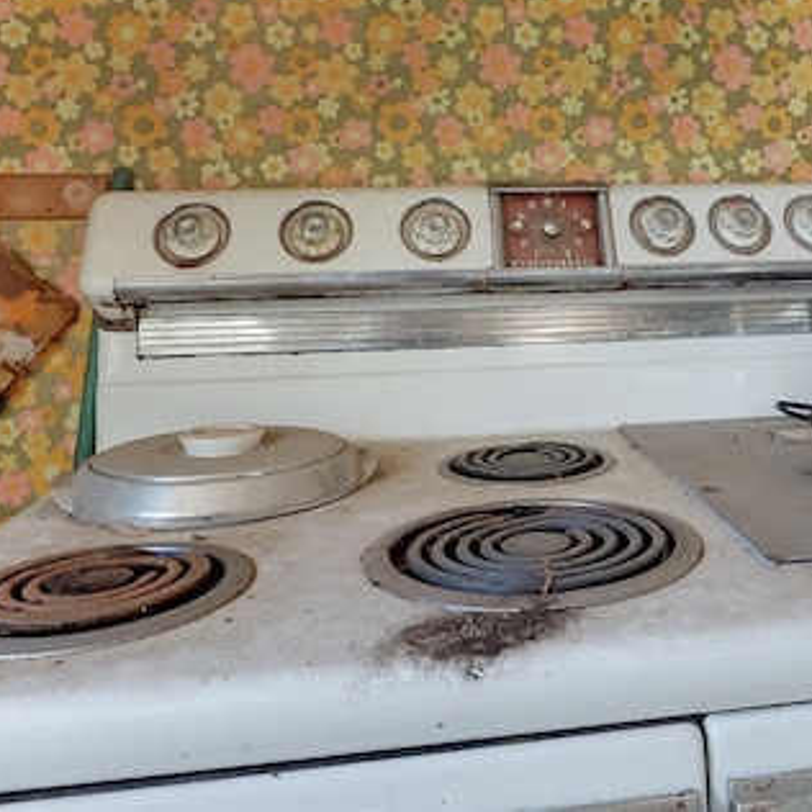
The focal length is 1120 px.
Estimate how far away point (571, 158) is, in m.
1.34
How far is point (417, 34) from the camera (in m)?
1.30
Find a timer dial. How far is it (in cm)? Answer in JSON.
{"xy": [551, 229], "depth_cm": 118.9}
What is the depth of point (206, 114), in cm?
126.7
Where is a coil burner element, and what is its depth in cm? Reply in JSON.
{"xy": [533, 556], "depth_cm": 78.2}
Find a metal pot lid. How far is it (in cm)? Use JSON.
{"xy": [211, 476], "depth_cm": 89.1}
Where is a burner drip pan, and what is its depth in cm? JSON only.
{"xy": [86, 600], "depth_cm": 71.9}
